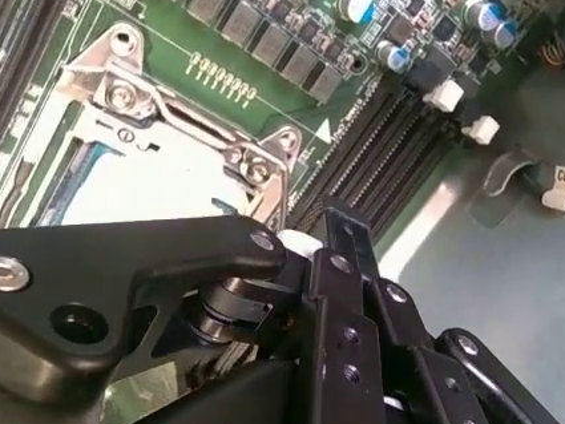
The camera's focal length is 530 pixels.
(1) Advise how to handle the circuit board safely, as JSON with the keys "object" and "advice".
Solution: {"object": "circuit board", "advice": "Ground yourself against static, hold it by the edges and avoid pressing on the components."}
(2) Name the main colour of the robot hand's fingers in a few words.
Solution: Black
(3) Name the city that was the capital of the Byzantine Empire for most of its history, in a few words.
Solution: Constantinople
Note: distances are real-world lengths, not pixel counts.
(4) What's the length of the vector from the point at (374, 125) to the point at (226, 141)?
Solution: 5.1 cm
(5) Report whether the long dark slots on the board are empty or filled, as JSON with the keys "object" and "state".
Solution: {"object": "long dark slots", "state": "empty"}
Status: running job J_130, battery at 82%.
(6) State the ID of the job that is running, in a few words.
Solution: J_130
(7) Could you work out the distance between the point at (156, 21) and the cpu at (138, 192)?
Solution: 4.8 cm
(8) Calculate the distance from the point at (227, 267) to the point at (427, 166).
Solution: 11.2 cm
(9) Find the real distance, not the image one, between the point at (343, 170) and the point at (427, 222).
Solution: 4.3 cm
